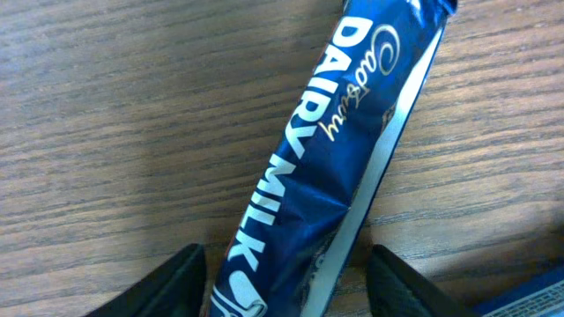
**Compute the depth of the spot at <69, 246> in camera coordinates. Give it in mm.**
Close to 104mm.

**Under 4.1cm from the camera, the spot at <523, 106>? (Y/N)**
N

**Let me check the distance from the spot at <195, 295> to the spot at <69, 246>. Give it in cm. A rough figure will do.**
About 6cm apart.

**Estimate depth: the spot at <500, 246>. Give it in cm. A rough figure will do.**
Close to 10cm.

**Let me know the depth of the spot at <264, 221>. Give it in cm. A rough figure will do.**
Around 7cm.

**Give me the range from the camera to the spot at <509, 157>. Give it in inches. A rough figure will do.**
Close to 4in.

